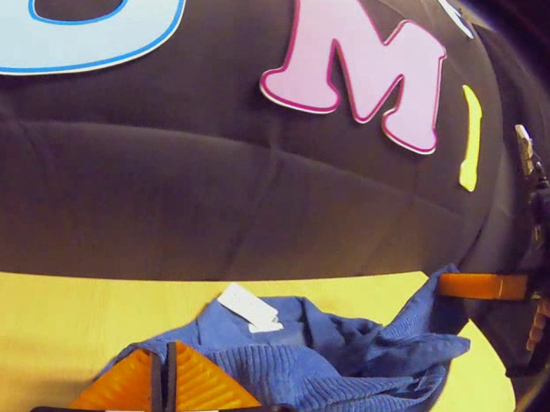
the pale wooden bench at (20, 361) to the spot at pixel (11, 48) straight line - 399 millimeters
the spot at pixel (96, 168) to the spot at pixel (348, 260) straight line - 499 millimeters
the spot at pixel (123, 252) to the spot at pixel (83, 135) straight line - 196 millimeters
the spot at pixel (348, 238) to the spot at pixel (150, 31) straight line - 474 millimeters
